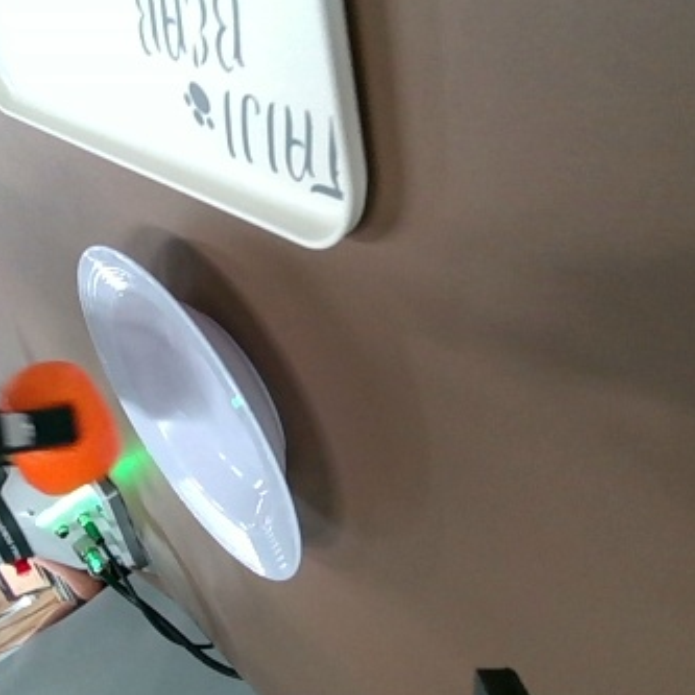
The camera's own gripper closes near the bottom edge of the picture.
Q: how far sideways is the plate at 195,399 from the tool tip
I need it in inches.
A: Left 1.8 in
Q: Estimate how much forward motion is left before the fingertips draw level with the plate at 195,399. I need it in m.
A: About 0.345 m
